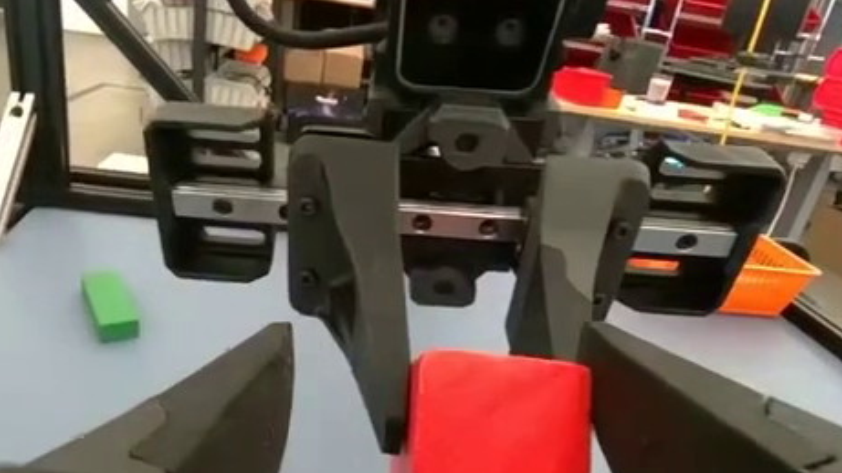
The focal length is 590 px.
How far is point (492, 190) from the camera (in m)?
0.18
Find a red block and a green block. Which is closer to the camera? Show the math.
Red block: at (492, 466), depth ≈ 9.9 cm
Green block: at (110, 302), depth ≈ 39.9 cm
Compare the depths: 9.9 < 39.9
Answer: red block
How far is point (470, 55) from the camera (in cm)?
17.6
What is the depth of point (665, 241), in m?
0.18
